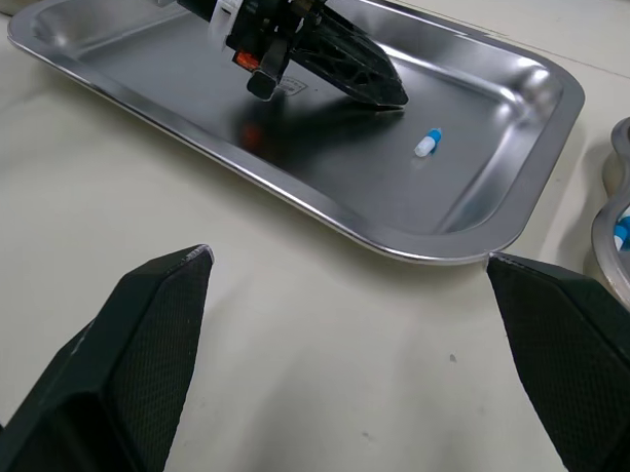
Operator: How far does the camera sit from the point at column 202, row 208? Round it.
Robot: About 18 centimetres from the camera.
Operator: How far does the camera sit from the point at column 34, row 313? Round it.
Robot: About 14 centimetres from the camera.
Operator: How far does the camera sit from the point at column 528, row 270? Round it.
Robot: About 8 centimetres from the camera.
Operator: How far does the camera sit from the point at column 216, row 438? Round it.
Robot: About 12 centimetres from the camera.
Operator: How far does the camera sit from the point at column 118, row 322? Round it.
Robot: About 6 centimetres from the camera.
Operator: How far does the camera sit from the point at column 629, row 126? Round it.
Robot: About 20 centimetres from the camera.
